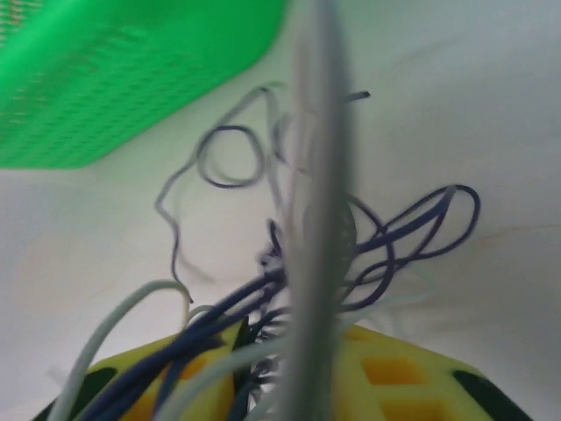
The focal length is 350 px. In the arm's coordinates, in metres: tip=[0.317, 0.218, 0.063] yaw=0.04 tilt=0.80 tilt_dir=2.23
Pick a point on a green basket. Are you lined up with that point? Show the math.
Green basket: at (94, 70)
Where the gripper would land if lowered vertically: (348, 312)
Offset right in the image ≈ -0.073 m
Offset up in the image ≈ 0.091 m
Image right, in the arm's axes = (cos(yaw), sin(yaw)) = (cos(0.04), sin(0.04)) = (0.999, 0.040)
Image up, in the arm's axes = (-sin(yaw), cos(yaw)) = (-0.040, 0.999)
Move = offset right × image right + offset up × image up = -0.073 × (0.999, 0.040) + 0.091 × (-0.040, 0.999) = (-0.077, 0.088) m
New position = tip + move = (0.317, 0.218) + (-0.077, 0.088) = (0.240, 0.306) m
Distance to move = √((-0.077)² + 0.088²) = 0.117 m
Lined up (within 0.02 m)? 0.117 ≥ 0.02, so no
